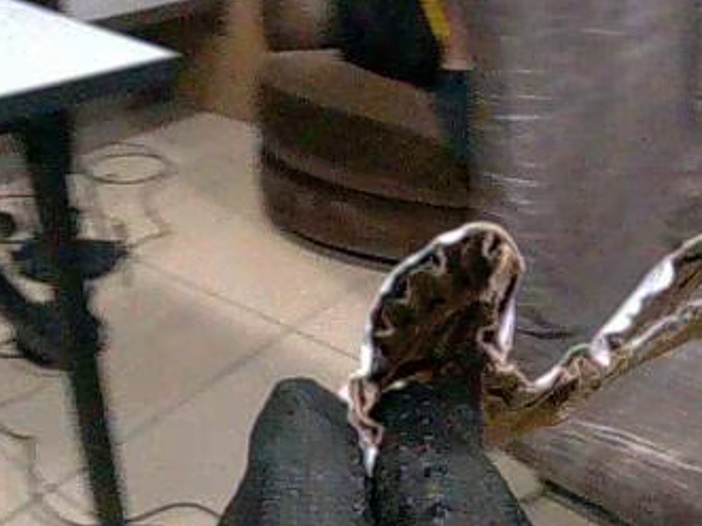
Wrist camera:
### How far is the crumpled white wrapper seen at (465, 306) located from point (516, 62) in mm?
584 mm

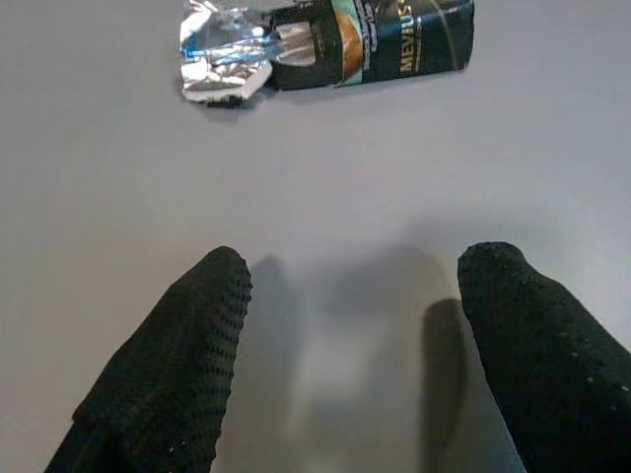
### How far is the packet seen at (325, 43) located from point (228, 304) in mm?
123 mm

